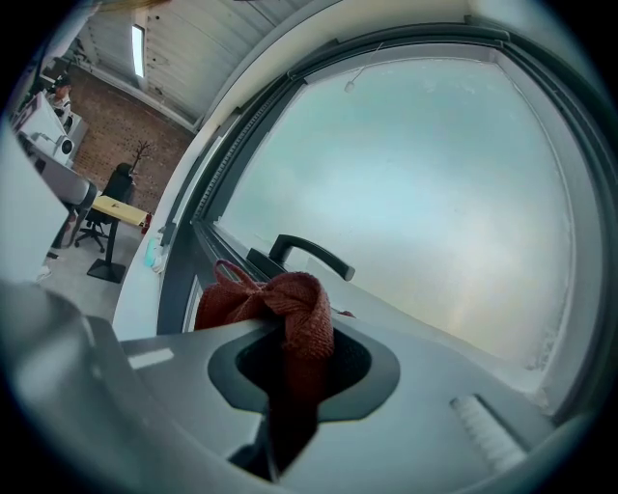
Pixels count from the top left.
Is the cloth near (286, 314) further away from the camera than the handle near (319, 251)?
No.
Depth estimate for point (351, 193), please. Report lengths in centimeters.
About 20.3 centimeters.
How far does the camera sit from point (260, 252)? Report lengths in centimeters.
About 21.4 centimeters.
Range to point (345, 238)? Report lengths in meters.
About 0.187 meters.
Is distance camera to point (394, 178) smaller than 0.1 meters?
No.
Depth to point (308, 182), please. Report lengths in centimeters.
About 26.1 centimeters.
